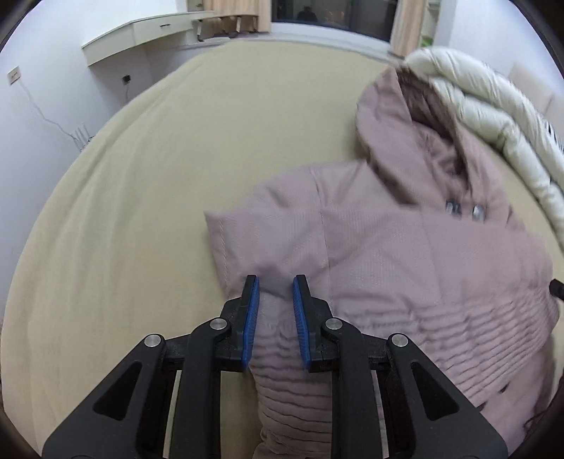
Estimate the real-world distance between the mauve coat near (405, 268) and pixel (434, 216). Report lengths in centimeters. No need to be exact. Number only.
6
If I'm looking through this camera, how far away is the mauve coat near (405, 268)? Report lengths in centimeters. No need to be exact. Number only.
12
From the camera, how far is the beige bed near (148, 198)? Report lengths in centimeters. No need to be exact. Number only.
18
the camera and pixel (152, 70) less than 300 centimetres apart? Answer yes or no.
yes
Q: distance between pixel (163, 173) and the beige bed near (148, 198)? Report lengths in centimeters. No need to be exact. Number only.
4
Looking at this photo, is pixel (302, 406) or pixel (434, 216) farther from where the picture was taken?
pixel (434, 216)
Camera-wise, pixel (163, 173) or pixel (268, 358), which is closer?
pixel (268, 358)
